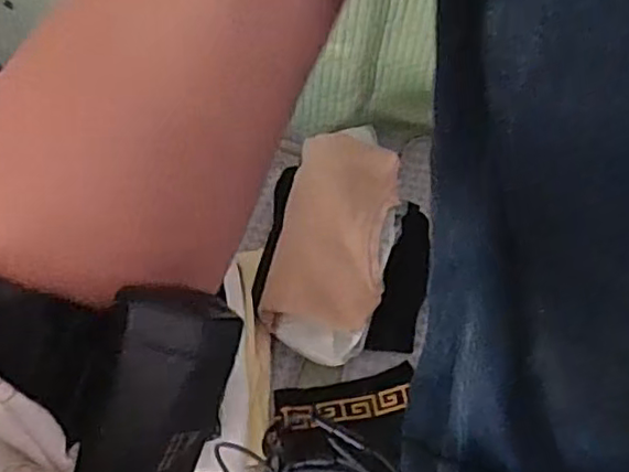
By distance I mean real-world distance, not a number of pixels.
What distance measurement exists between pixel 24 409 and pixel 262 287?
0.823 meters

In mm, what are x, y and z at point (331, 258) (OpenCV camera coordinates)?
(24, 32, 974)

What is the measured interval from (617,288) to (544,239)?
0.055m

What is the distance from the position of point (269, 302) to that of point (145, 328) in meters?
0.805

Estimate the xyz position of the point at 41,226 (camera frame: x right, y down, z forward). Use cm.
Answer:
(-7.6, -0.3, 19.3)

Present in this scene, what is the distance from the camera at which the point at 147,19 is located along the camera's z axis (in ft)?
0.589

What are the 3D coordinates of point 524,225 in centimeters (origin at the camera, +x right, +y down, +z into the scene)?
(13.6, -0.7, 44.3)

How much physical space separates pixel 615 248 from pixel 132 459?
30.1 centimetres

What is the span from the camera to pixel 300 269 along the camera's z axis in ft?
3.209

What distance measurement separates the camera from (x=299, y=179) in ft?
3.283

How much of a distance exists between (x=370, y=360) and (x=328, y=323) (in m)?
0.088

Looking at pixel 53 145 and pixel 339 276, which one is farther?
pixel 339 276

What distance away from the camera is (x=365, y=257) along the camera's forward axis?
979 millimetres

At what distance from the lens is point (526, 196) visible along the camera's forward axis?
0.438 meters

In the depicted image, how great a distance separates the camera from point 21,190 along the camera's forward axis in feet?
0.637

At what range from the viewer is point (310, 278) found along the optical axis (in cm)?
97.7

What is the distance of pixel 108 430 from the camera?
0.193 m

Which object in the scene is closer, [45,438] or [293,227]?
[45,438]

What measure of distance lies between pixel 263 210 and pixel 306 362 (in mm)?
276

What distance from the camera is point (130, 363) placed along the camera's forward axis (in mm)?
190

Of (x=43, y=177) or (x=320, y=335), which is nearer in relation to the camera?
(x=43, y=177)
